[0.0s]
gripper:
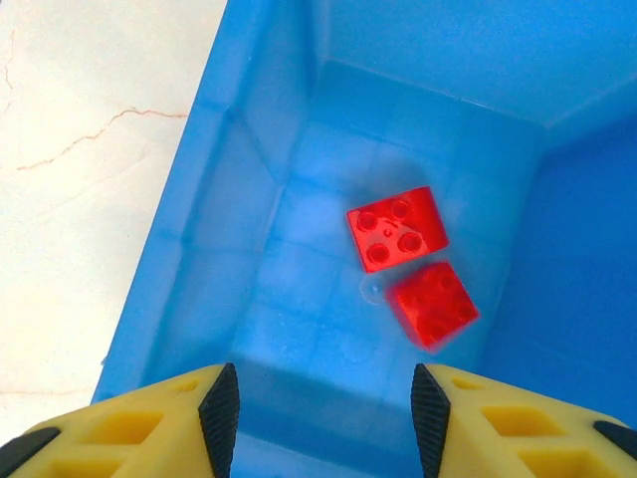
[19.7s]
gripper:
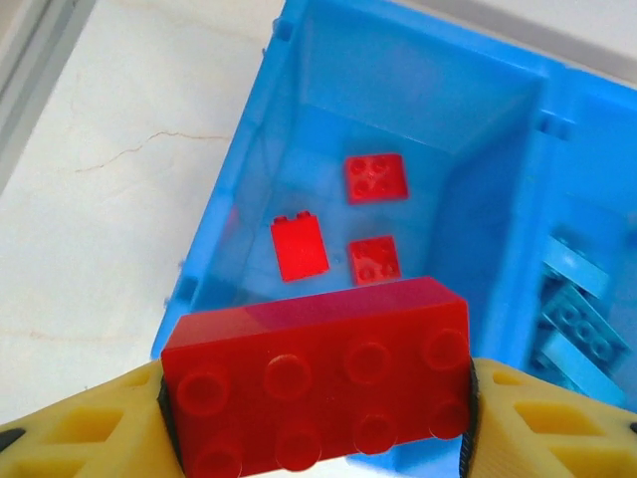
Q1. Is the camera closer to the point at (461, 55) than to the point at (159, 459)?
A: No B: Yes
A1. A

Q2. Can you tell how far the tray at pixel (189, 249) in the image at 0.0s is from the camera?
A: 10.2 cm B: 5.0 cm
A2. A

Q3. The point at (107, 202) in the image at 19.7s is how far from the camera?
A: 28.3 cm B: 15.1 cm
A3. A

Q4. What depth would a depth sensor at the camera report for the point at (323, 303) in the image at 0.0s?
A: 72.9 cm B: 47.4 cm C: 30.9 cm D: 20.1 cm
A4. D

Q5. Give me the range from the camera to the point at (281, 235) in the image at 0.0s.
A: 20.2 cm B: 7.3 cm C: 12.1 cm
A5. A

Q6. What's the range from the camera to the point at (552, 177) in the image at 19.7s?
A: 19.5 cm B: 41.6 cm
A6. A

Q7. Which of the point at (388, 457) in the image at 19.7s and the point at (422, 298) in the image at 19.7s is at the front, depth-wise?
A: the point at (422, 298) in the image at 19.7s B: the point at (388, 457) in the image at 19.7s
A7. A

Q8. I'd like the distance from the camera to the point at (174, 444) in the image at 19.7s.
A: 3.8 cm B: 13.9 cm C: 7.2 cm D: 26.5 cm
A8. C

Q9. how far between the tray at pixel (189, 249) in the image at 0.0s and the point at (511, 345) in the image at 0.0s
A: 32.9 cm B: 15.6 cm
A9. B

